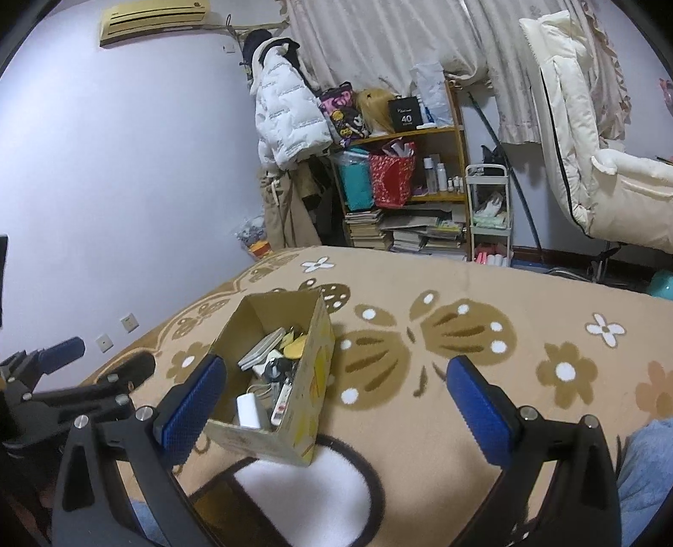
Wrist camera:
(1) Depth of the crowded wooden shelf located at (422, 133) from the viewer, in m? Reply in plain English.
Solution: The crowded wooden shelf located at (422, 133) appears at a camera distance of 1.010 metres.
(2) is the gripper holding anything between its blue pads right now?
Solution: No, there's nothing gripped between the pads.
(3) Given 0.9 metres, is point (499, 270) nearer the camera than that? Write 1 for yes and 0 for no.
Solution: 1
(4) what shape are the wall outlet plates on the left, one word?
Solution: Square
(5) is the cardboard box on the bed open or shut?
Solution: It's open at the top.
